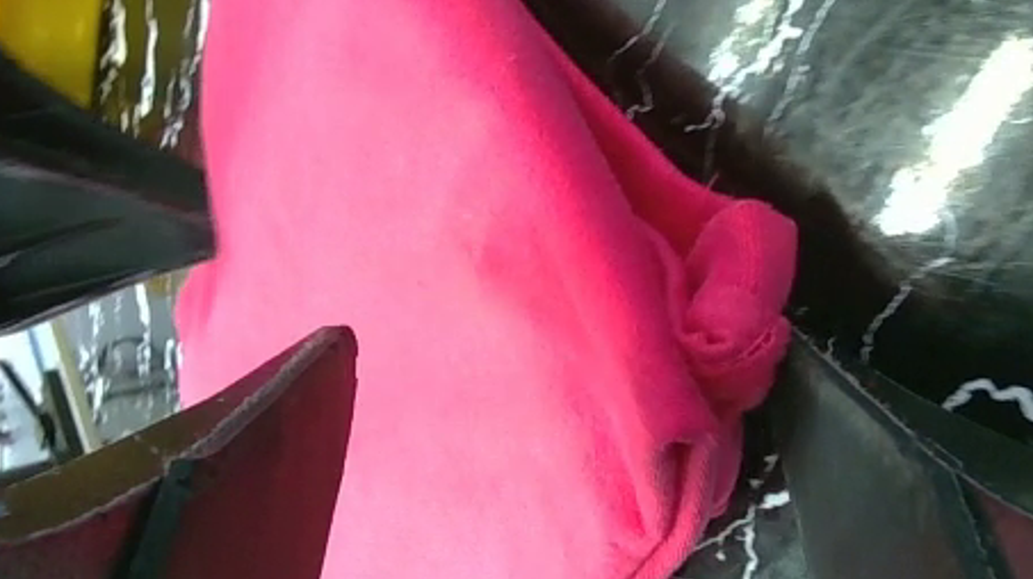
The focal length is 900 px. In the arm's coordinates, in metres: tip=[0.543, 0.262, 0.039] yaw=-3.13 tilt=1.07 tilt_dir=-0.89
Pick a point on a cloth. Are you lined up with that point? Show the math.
Cloth: pixel (559, 306)
Spot straight below the gripper: (573, 337)
Error right in the picture ≈ -0.004 m
Error up in the picture ≈ 0.004 m
Picture right, in the arm's axes = (cos(yaw), sin(yaw)) = (cos(-3.13), sin(-3.13)) = (-1.000, -0.012)
Picture up, in the arm's axes = (-sin(yaw), cos(yaw)) = (0.012, -1.000)
Move = error right * picture right + error up * picture up = -0.004 * (-1.000, -0.012) + 0.004 * (0.012, -1.000) = (0.004, -0.004) m
Target = tip + move = (0.543, 0.262) + (0.004, -0.004) = (0.547, 0.258) m
Length of the move = sqrt(0.004^2 + (-0.004)^2) = 0.006 m
Lined up (within 0.02 m)? 0.006 < 0.02, so yes
